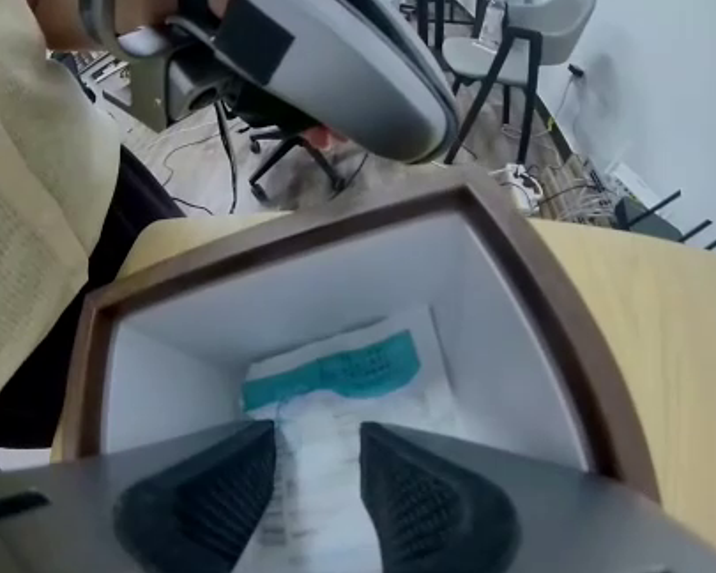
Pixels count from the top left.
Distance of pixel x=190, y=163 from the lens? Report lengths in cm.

Maybe 136.8 centimetres.

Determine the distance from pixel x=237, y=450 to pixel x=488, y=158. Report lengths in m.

Straight line: 1.501 metres.

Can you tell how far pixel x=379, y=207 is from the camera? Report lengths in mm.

It's roughly 74 millimetres from the lens.

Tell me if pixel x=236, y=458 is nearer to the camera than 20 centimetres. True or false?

True

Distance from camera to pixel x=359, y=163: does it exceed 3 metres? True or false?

False

